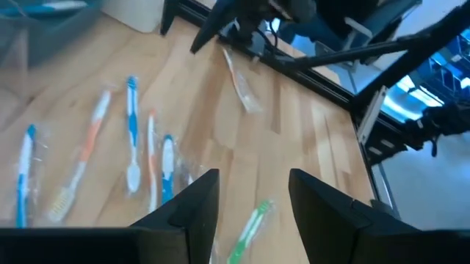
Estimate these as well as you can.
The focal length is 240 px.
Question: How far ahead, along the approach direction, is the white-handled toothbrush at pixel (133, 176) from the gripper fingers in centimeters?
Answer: 14.3 cm

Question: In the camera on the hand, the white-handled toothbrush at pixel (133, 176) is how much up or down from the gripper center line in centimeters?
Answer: down 8.3 cm

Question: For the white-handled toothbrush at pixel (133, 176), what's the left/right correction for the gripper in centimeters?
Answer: left 13.0 cm

